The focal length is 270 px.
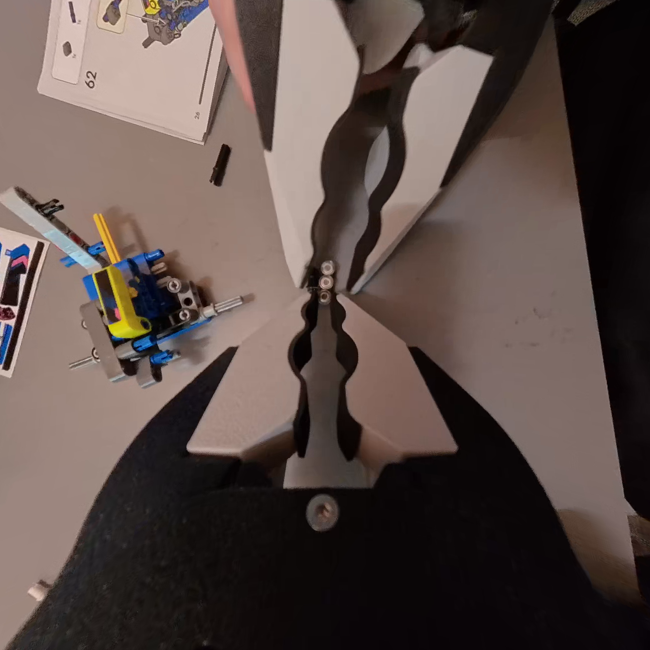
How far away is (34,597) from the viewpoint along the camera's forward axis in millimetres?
160

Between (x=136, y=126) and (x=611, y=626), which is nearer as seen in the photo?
(x=611, y=626)

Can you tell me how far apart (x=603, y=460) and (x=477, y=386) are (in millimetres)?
83

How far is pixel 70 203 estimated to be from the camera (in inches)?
6.43

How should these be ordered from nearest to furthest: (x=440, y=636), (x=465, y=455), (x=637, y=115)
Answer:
(x=440, y=636)
(x=465, y=455)
(x=637, y=115)

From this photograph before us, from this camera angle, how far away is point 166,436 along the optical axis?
0.07 meters

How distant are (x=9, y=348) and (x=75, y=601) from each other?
7.69 inches

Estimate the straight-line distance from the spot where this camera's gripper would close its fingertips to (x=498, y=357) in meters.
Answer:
0.11

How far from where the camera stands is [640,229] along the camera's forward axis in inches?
5.67

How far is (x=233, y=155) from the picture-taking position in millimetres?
163

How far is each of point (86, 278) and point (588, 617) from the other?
0.19m

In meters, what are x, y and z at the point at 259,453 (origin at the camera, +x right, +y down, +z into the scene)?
(-0.016, 0.030, 0.065)

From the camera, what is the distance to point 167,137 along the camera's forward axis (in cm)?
16.3

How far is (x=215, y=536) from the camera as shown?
0.153 ft

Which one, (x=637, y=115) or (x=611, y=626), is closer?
(x=611, y=626)

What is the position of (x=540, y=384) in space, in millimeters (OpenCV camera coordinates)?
(126, 35, 160)

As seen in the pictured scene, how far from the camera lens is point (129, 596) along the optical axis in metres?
0.04

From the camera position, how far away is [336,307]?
0.12 meters

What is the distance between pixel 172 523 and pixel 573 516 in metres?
0.22

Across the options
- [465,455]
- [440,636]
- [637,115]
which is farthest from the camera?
[637,115]

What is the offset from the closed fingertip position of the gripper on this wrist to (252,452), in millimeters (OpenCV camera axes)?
(-17, 44, -89)

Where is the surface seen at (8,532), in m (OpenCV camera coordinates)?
(-0.189, 0.124, 0.163)

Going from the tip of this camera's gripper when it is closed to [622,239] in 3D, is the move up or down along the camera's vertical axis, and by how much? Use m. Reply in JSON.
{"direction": "up", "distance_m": 0.032}

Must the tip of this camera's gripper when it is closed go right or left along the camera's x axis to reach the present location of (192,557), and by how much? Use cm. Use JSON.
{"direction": "left", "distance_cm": 2.2}

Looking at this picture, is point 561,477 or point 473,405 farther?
point 561,477

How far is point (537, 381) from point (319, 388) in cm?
12.8

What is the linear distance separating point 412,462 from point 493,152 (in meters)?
0.18
